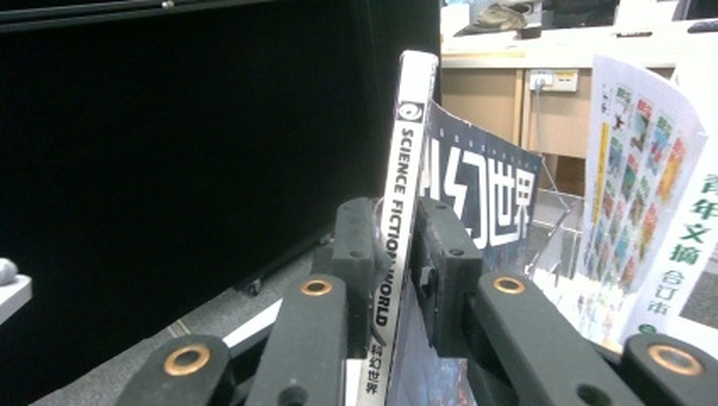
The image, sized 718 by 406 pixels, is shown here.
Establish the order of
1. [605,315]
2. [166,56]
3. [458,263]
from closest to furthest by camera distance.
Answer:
[458,263]
[605,315]
[166,56]

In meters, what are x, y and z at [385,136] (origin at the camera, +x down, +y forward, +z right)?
(-0.279, 1.528, 0.111)

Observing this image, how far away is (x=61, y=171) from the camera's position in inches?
35.04

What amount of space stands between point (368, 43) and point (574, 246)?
3.933ft

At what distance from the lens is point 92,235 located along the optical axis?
3.193 ft

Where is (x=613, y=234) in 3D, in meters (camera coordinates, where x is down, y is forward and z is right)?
(0.021, 0.256, 0.179)

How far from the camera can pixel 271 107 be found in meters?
1.256

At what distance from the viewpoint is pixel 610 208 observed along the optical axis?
0.274m

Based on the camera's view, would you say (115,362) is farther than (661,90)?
Yes

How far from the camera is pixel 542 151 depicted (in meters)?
1.552

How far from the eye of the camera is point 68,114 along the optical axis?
0.870m

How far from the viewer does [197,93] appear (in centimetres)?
106.8

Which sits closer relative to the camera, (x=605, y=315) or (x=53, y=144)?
(x=605, y=315)

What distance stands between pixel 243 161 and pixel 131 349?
0.723m

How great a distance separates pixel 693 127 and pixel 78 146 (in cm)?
112.4

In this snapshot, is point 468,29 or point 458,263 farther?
point 468,29

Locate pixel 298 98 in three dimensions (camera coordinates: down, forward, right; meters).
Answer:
(-0.376, 1.322, -0.214)

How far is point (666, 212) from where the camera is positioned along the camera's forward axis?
0.163 metres

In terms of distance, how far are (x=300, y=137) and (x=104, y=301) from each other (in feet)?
2.649

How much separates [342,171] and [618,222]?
1366mm

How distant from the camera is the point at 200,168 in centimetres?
113.8

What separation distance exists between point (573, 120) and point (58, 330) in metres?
1.810

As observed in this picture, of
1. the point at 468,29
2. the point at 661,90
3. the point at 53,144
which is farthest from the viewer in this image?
the point at 468,29
